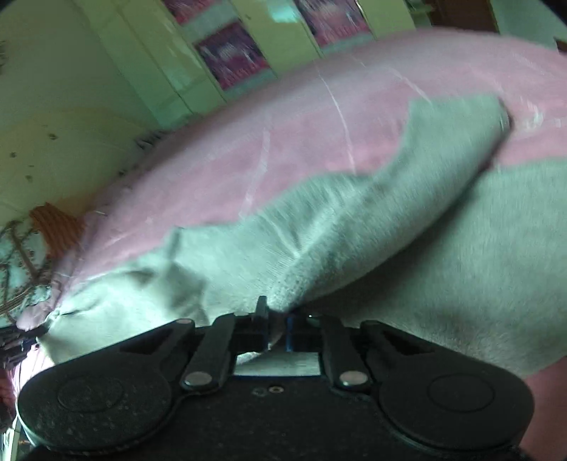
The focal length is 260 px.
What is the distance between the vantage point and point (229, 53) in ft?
5.058

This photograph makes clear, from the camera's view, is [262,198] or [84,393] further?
[262,198]

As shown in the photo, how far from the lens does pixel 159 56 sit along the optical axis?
5.057 ft

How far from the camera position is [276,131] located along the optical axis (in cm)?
53.5

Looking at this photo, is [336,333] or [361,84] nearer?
[336,333]

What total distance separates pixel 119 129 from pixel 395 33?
2.075 metres

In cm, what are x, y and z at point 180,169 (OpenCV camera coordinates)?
(-30.0, -22.3, 74.6)

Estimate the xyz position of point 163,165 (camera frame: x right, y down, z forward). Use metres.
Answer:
(-0.456, -0.309, 0.947)

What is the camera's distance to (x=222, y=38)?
145.7 centimetres

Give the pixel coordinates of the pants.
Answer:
(354, 220)

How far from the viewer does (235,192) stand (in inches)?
16.97

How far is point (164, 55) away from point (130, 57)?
1.086ft

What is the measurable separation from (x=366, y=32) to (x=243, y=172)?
5.688 feet

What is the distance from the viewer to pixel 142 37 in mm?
1404

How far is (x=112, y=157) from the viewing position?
138.9 cm

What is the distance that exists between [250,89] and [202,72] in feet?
1.327

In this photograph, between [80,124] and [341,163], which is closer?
[341,163]

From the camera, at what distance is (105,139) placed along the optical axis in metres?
1.372
